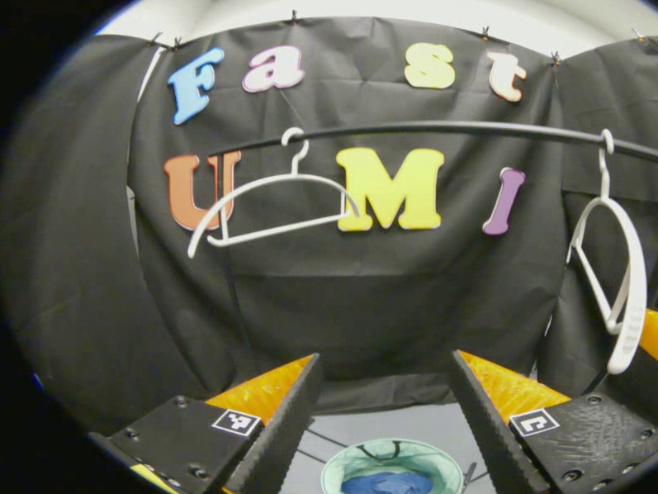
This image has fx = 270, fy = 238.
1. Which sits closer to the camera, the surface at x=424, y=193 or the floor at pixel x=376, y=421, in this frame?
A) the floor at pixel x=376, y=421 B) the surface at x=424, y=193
B
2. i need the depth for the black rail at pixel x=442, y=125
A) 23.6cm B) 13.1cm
A
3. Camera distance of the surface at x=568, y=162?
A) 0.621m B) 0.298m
A
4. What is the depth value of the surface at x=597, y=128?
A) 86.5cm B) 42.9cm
B
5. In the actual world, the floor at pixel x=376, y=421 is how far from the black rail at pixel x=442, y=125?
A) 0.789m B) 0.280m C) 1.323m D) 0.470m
C
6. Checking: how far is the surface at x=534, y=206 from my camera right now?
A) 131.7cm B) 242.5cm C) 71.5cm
C
